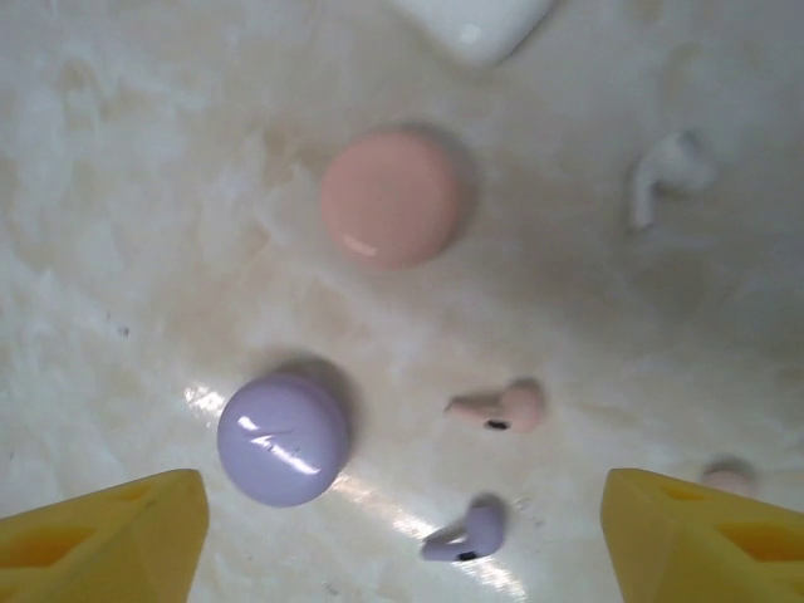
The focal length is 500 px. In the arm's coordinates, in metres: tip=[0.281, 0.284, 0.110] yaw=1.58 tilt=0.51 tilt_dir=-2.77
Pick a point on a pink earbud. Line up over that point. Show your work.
Pink earbud: at (503, 405)
Going straight down, the gripper lands at: (450, 406)
Gap right in the image ~ 0.020 m
Gap up in the image ~ 0.002 m
Image right, in the arm's axes = (cos(yaw), sin(yaw)) = (cos(1.58), sin(1.58)) = (-0.009, 1.000)
Image up, in the arm's axes = (-sin(yaw), cos(yaw)) = (-1.000, -0.009)
Move = gap right * image right + gap up * image up = 0.020 * (-0.009, 1.000) + 0.002 * (-1.000, -0.009) = (-0.002, 0.020) m
Target = tip + move = (0.281, 0.284) + (-0.002, 0.020) = (0.279, 0.304) m
Distance to move = sqrt((-0.002)**2 + 0.020**2) = 0.02010 m
Lined up to begin with (within 0.02 m)? 0.02010 >= 0.02, so no
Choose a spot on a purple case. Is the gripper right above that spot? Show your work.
Purple case: at (283, 437)
Going straight down, the gripper lands at: (450, 406)
Gap right in the image ~ -0.058 m
Gap up in the image ~ -0.009 m
Image right, in the arm's axes = (cos(yaw), sin(yaw)) = (cos(1.58), sin(1.58)) = (-0.009, 1.000)
Image up, in the arm's axes = (-sin(yaw), cos(yaw)) = (-1.000, -0.009)
Move = gap right * image right + gap up * image up = -0.058 * (-0.009, 1.000) + (-0.009) * (-1.000, -0.009) = (0.010, -0.058) m
Target = tip + move = (0.281, 0.284) + (0.010, -0.058) = (0.291, 0.226) m
Distance to move = sqrt(0.010**2 + (-0.058)**2) = 0.059 m
Lined up (within 0.02 m)? 0.059 >= 0.02, so no
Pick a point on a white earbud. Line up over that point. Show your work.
White earbud: at (666, 173)
Going straight down, the gripper lands at: (450, 406)
Gap right in the image ~ 0.073 m
Gap up in the image ~ 0.080 m
Image right, in the arm's axes = (cos(yaw), sin(yaw)) = (cos(1.58), sin(1.58)) = (-0.009, 1.000)
Image up, in the arm's axes = (-sin(yaw), cos(yaw)) = (-1.000, -0.009)
Move = gap right * image right + gap up * image up = 0.073 * (-0.009, 1.000) + 0.080 * (-1.000, -0.009) = (-0.081, 0.072) m
Target = tip + move = (0.281, 0.284) + (-0.081, 0.072) = (0.200, 0.356) m
Distance to move = sqrt((-0.081)**2 + 0.072**2) = 0.108 m
Lined up to begin with (within 0.02 m)? 0.108 >= 0.02, so no
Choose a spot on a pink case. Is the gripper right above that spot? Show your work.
Pink case: at (387, 196)
Going straight down, the gripper lands at: (450, 406)
Gap right in the image ~ -0.018 m
Gap up in the image ~ 0.074 m
Image right, in the arm's axes = (cos(yaw), sin(yaw)) = (cos(1.58), sin(1.58)) = (-0.009, 1.000)
Image up, in the arm's axes = (-sin(yaw), cos(yaw)) = (-1.000, -0.009)
Move = gap right * image right + gap up * image up = -0.018 * (-0.009, 1.000) + 0.074 * (-1.000, -0.009) = (-0.074, -0.019) m
Target = tip + move = (0.281, 0.284) + (-0.074, -0.019) = (0.207, 0.265) m
Distance to move = sqrt((-0.074)**2 + (-0.019)**2) = 0.076 m
Lined up (within 0.02 m)? 0.076 >= 0.02, so no
